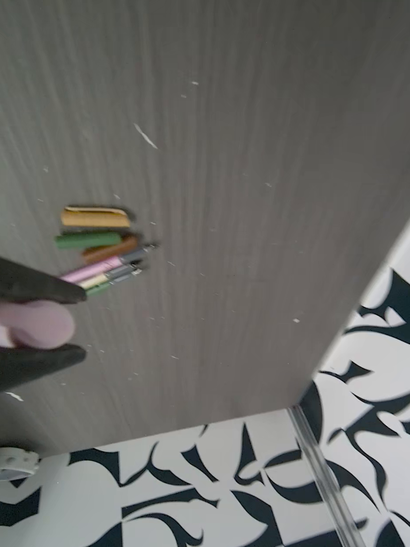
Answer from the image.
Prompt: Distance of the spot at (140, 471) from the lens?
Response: 70.0 cm

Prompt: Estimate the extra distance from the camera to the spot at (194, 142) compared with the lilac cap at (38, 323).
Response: 22.5 cm

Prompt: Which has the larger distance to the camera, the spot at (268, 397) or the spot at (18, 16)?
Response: the spot at (268, 397)

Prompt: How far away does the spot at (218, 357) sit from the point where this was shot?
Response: 54.4 cm

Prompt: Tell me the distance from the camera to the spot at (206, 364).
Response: 54.8 cm

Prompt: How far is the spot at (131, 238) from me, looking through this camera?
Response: 34.3 cm

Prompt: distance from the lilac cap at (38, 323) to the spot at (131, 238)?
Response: 27.3 cm

